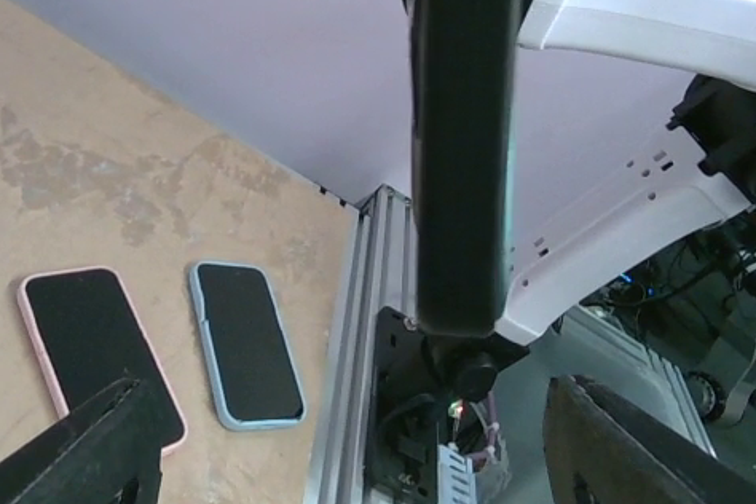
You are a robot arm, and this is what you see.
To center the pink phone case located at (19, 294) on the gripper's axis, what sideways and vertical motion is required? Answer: left 0.228 m / down 0.177 m
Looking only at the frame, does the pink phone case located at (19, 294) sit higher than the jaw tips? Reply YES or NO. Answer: YES
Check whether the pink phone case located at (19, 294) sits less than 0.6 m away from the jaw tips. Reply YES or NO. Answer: YES
